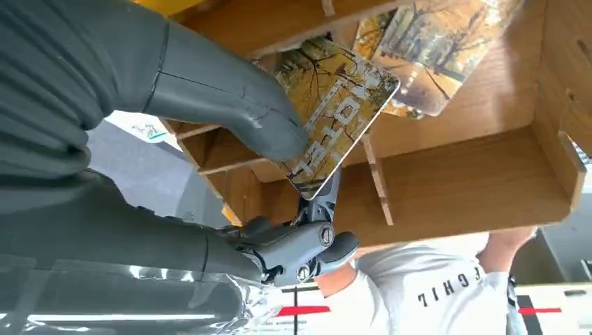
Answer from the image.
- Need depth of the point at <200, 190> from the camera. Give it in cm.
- 134.0 centimeters
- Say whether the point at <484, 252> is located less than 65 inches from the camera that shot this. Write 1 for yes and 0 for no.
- 1
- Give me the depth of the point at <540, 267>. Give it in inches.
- 83.9 inches
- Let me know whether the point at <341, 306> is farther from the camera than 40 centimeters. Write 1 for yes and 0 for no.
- 1
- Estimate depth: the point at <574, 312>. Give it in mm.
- 2132 millimeters
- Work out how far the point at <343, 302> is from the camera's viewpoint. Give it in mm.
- 662 millimeters
